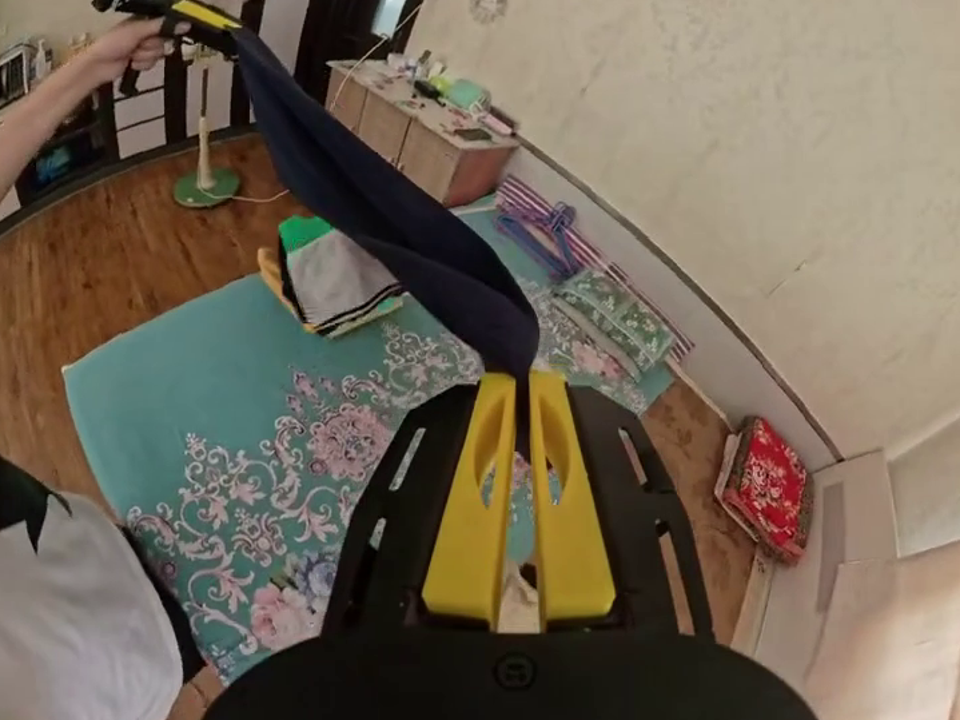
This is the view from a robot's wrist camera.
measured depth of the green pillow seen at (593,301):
1.5 m.
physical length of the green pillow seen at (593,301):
0.5 m.
